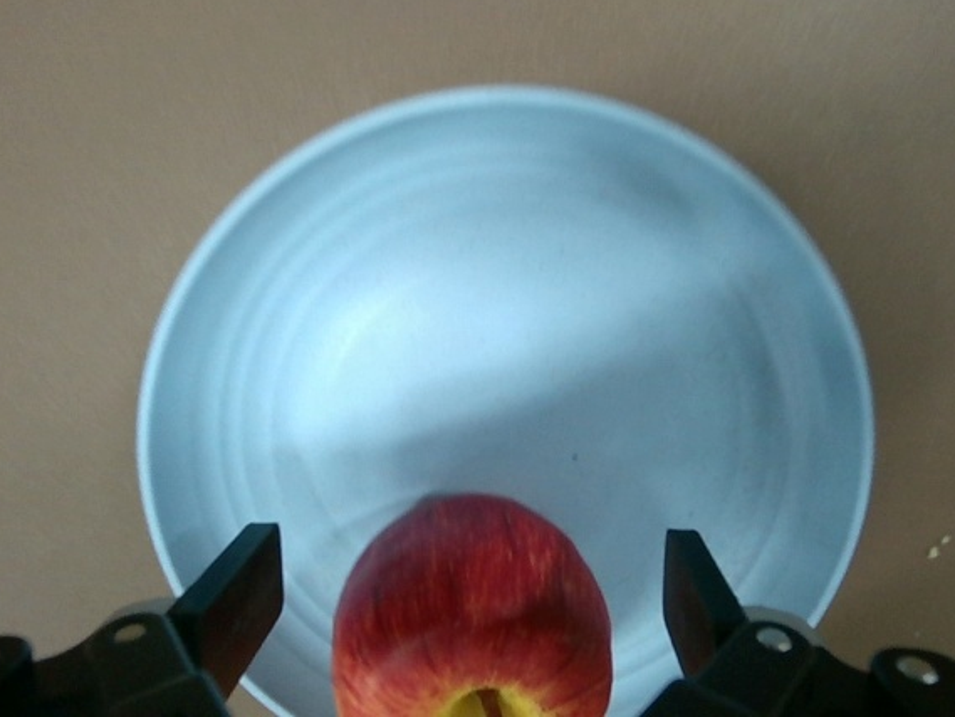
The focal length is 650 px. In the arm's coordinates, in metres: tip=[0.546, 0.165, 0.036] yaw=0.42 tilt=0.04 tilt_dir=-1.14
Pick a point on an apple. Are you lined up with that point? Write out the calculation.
Apple: pixel (472, 600)
Spot straight below the gripper: (474, 567)
Gap right in the picture ≈ 0.000 m
Gap up in the picture ≈ 0.001 m
Picture right, in the arm's axes = (cos(yaw), sin(yaw)) = (cos(0.42), sin(0.42)) = (0.913, 0.408)
Picture up, in the arm's axes = (-sin(yaw), cos(yaw)) = (-0.408, 0.913)
Move = gap right · picture right + gap up · picture up = 0.000 · (0.913, 0.408) + 0.001 · (-0.408, 0.913) = (0.000, 0.001) m
Goal = tip + move = (0.546, 0.165) + (0.000, 0.001) = (0.546, 0.166) m
Distance to move = √(0.000² + 0.001²) = 0.001 m
Lined up (within 0.02 m)? 0.001 < 0.02, so yes
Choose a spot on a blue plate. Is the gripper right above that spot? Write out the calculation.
Blue plate: pixel (512, 298)
Spot straight below the gripper: (474, 567)
Gap right in the picture ≈ 0.011 m
Gap up in the picture ≈ 0.065 m
Picture right, in the arm's axes = (cos(yaw), sin(yaw)) = (cos(0.42), sin(0.42)) = (0.913, 0.408)
Picture up, in the arm's axes = (-sin(yaw), cos(yaw)) = (-0.408, 0.913)
Move = gap right · picture right + gap up · picture up = 0.011 · (0.913, 0.408) + 0.065 · (-0.408, 0.913) = (-0.016, 0.064) m
Goal = tip + move = (0.546, 0.165) + (-0.016, 0.064) = (0.530, 0.229) m
Distance to move = √((-0.016)² + 0.064²) = 0.066 m
Lined up (within 0.02 m)? 0.066 ≥ 0.02, so no
